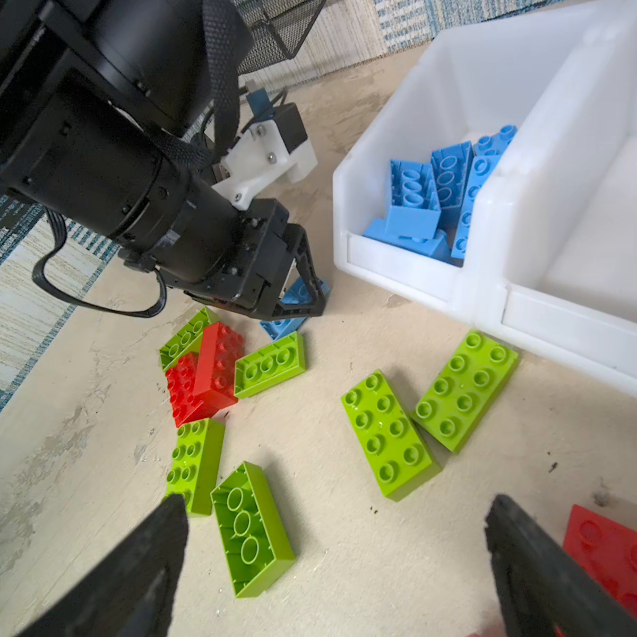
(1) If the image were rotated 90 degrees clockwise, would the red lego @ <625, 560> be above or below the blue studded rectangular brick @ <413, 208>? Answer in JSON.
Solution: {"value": "below"}
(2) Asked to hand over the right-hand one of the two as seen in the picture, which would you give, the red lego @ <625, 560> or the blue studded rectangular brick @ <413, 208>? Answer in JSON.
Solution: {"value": "the red lego"}
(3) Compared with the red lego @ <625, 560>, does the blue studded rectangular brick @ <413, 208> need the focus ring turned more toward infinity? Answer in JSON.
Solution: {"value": "yes"}
